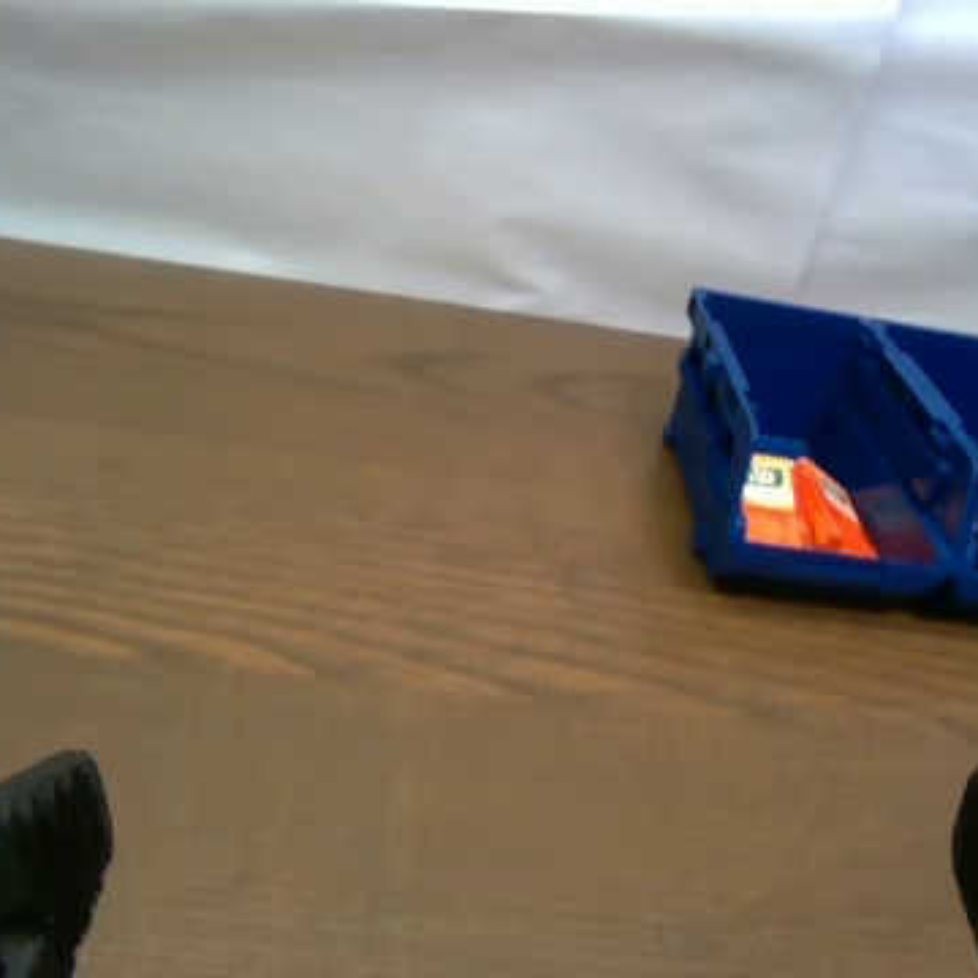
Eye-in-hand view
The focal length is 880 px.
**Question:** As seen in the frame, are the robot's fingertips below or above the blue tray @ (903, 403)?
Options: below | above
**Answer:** below

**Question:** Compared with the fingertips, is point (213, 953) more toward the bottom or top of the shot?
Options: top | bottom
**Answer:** bottom

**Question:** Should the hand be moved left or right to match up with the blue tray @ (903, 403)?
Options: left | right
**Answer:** right

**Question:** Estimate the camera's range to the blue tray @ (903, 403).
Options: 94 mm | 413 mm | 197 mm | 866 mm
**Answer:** 413 mm

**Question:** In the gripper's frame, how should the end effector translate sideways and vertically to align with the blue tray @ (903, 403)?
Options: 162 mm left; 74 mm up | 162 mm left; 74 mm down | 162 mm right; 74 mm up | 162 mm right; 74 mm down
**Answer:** 162 mm right; 74 mm down

